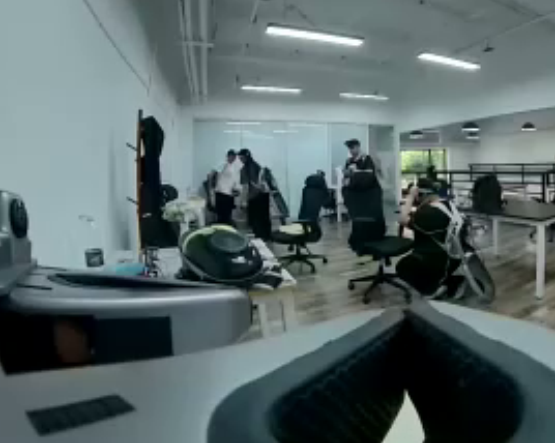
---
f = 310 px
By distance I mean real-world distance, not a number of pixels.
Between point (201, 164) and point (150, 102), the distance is 2.55 m.
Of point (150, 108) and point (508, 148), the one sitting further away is point (508, 148).
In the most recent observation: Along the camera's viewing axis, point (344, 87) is 5.49 m out.
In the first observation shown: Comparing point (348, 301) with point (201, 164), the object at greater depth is point (201, 164).
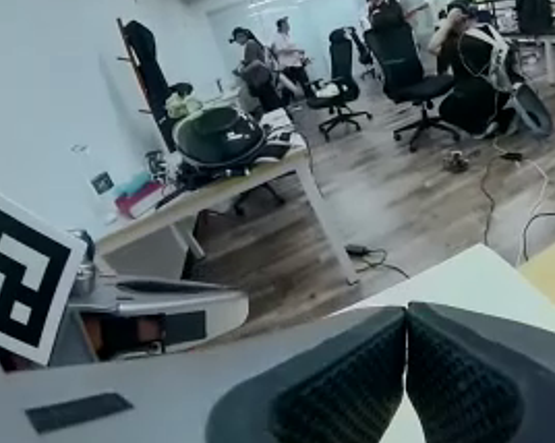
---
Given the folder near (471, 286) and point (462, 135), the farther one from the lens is point (462, 135).
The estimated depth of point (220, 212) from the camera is 2.98 m.
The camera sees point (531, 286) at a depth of 0.31 m.
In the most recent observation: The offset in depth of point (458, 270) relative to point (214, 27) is -4.85 m.
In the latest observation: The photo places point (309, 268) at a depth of 1.84 m.
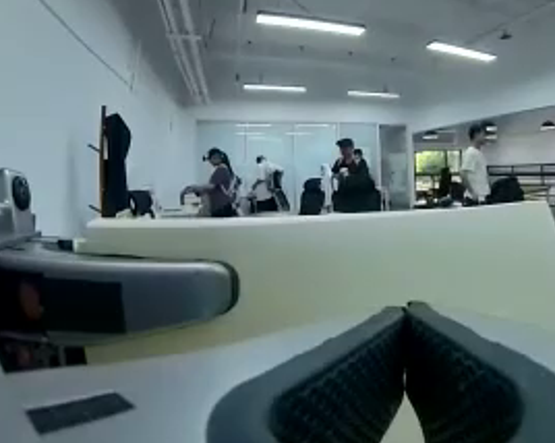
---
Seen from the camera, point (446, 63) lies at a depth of 4.53 m.
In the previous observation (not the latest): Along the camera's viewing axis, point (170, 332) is 0.21 m out.
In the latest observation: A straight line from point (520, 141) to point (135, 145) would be 5.84 m long.
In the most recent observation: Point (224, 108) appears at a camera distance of 5.62 m.
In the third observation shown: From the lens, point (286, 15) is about 2.81 m away.
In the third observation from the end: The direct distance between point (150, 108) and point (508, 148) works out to 5.83 m.
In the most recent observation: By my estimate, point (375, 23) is 4.03 m from the camera.
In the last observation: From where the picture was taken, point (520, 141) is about 4.25 m away.
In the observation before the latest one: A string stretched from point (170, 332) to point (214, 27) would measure 6.23 m.
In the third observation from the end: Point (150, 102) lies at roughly 3.55 m from the camera.
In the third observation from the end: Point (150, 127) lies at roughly 2.41 m from the camera.
